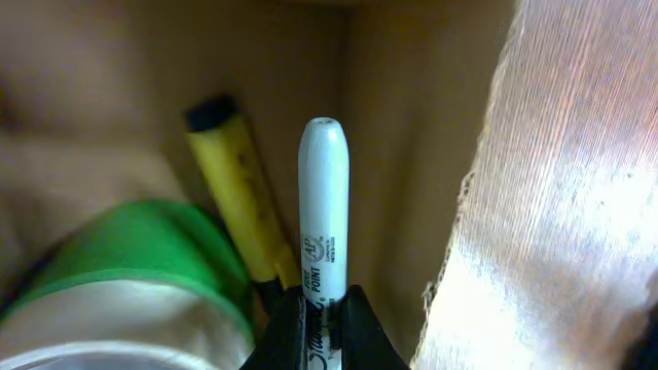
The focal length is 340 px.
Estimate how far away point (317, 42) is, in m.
0.14
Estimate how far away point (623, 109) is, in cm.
18.7
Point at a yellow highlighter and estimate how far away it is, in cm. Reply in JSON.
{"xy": [239, 185], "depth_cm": 13.9}
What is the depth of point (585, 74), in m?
0.17
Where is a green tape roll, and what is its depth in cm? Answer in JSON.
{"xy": [135, 268], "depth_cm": 11.4}
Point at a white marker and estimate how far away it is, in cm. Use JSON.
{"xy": [324, 206], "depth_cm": 7.6}
